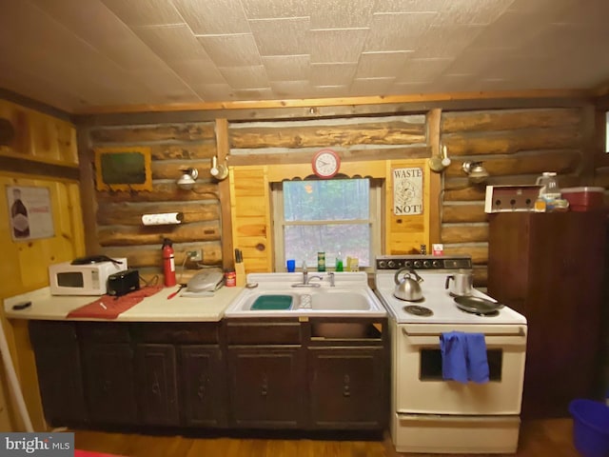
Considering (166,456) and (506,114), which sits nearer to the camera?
(166,456)

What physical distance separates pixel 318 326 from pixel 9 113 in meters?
2.62

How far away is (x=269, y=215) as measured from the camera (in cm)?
248

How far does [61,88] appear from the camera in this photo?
6.34 ft

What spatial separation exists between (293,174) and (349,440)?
2.06 meters

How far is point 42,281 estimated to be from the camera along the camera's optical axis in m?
2.12

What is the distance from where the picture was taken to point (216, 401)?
6.16 ft

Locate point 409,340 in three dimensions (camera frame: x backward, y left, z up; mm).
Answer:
(-1665, -646, -687)

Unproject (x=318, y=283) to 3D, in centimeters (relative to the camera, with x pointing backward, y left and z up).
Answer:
(-236, -12, -48)

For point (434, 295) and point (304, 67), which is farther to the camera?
point (434, 295)

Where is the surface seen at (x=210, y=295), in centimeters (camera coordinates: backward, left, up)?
(-214, 74, -53)

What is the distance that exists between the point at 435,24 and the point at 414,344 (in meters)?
1.75

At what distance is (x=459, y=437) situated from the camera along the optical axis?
172 centimetres

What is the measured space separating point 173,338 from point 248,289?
2.13 ft

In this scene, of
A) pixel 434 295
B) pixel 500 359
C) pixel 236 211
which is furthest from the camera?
pixel 236 211

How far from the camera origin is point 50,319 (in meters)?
1.85

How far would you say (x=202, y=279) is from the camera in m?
2.23

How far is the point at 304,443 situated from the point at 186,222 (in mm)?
1986

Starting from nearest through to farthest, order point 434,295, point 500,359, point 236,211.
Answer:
point 500,359, point 434,295, point 236,211

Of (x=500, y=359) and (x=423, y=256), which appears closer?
(x=500, y=359)

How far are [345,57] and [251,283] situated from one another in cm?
182

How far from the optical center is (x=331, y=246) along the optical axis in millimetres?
2602

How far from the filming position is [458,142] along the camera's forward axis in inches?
92.0
